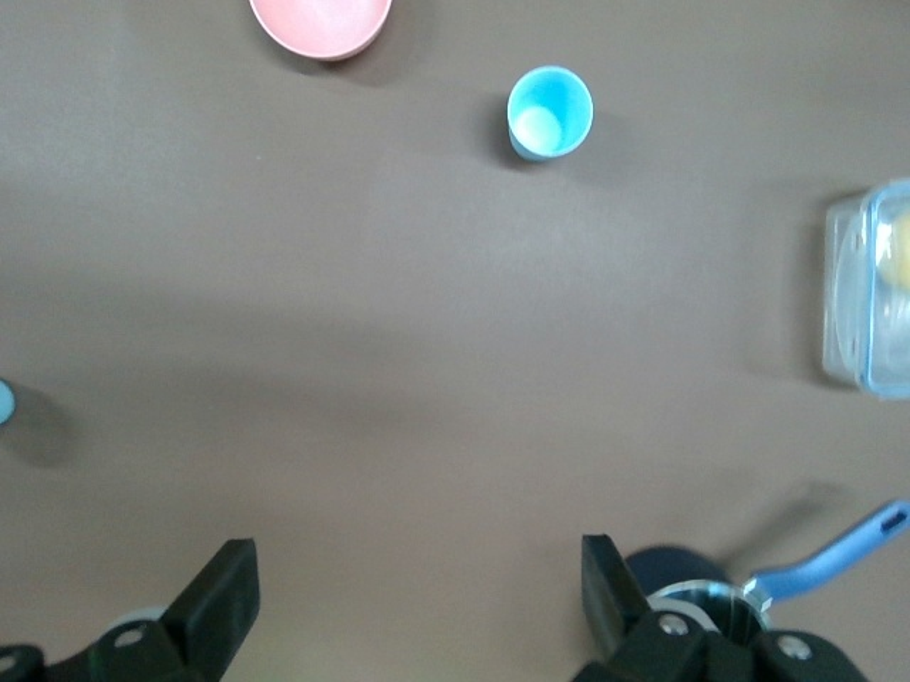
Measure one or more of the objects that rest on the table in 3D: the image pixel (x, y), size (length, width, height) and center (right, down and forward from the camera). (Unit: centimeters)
- light blue object: [549, 108], [7.7, 7.6, 6.3], [8.8, -22.0, 54.0] cm

